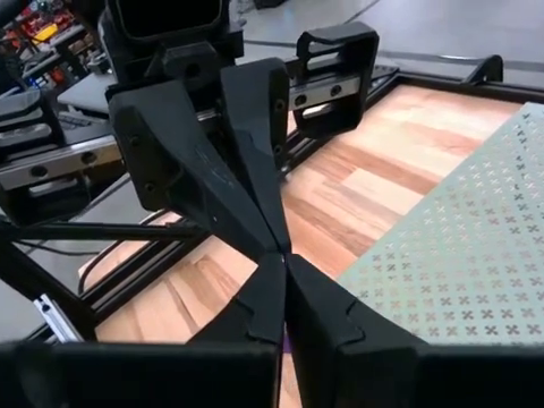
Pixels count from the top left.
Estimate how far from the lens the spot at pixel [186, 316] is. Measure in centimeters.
approximately 53.0 centimeters
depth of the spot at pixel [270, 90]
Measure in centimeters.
approximately 15.4 centimeters
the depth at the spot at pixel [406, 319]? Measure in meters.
approximately 0.271 meters
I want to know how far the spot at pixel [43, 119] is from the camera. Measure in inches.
approximately 5.7 inches
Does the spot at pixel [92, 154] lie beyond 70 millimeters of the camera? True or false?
true
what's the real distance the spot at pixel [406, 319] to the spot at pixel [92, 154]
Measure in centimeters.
approximately 23.4 centimeters
